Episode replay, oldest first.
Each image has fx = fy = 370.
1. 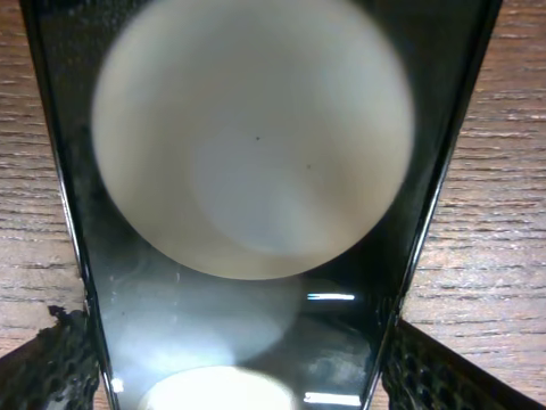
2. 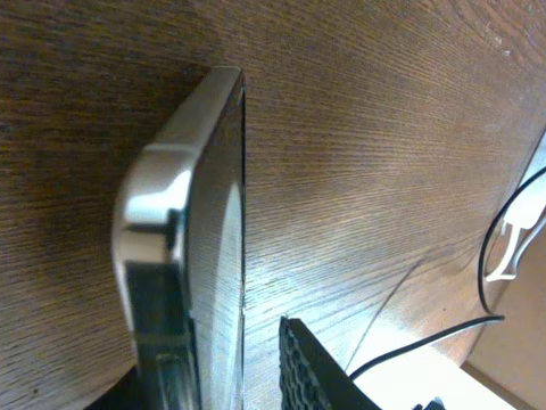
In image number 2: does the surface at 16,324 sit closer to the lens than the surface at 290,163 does yes
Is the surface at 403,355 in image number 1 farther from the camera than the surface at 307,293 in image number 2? no
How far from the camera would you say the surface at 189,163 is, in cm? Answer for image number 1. 7.2
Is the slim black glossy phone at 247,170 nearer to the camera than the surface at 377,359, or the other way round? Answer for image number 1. slim black glossy phone at 247,170
